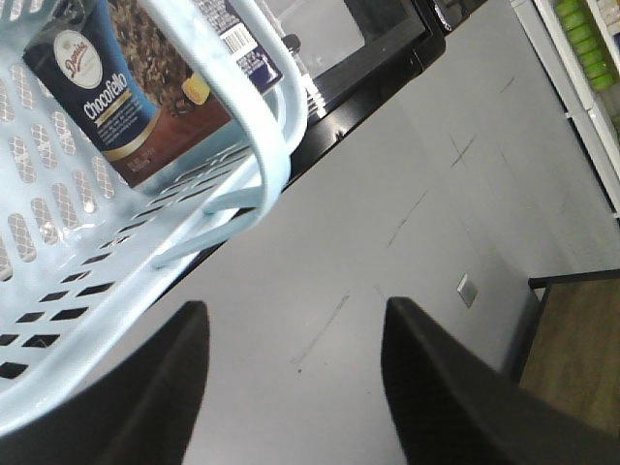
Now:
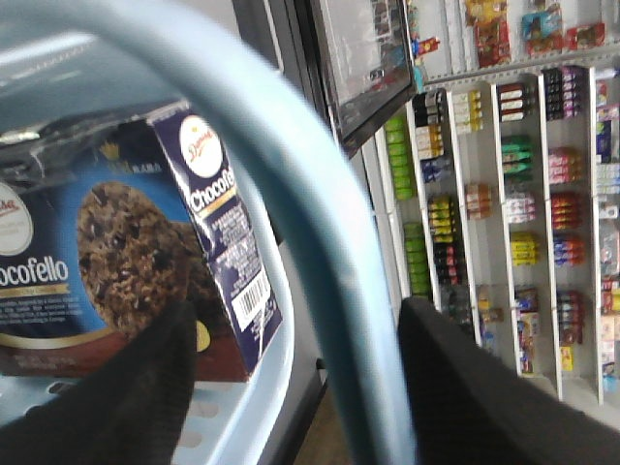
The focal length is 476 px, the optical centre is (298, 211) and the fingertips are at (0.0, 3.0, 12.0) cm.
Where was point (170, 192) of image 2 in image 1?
out of view
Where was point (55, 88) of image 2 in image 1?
out of view
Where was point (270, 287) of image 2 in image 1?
[255, 39]
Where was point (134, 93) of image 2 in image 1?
out of view
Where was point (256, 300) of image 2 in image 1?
[236, 47]
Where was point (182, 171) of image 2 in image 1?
out of view
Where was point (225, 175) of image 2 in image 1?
out of view
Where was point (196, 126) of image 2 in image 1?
out of view
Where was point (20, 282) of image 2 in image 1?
[108, 103]
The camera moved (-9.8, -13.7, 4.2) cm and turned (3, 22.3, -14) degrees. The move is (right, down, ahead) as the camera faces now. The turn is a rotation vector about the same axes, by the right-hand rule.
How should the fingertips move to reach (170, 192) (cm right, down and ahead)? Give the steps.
Match in image 1: out of view, so can't triangulate
Estimated depth ≈ 17.6 cm
Right of the camera = (x − centre x) × depth / focal length = (170 − 298) × 17.6 / 476 = -4.7 cm
Down from the camera = (y − centre y) × depth / focal length = (192 − 211) × 17.6 / 476 = -0.7 cm
From the fingertips = (right, down, depth) − fingertips = (-4.7, -0.7, 17.6) − (0.0, 3.0, 12.0) = (-4.7, -3.7, 5.6) cm
Between the fingers? no
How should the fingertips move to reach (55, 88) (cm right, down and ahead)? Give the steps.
Match in image 1: out of view, so can't triangulate
Estimated depth ≈ 23.0 cm
Right of the camera = (x − centre x) × depth / focal length = (55 − 298) × 23.0 / 476 = -11.7 cm
Down from the camera = (y − centre y) × depth / focal length = (88 − 211) × 23.0 / 476 = -5.9 cm
From the fingertips = (right, down, depth) − fingertips = (-11.7, -5.9, 23.0) − (0.0, 3.0, 12.0) = (-11.7, -8.9, 11.0) cm
Between the fingers? no
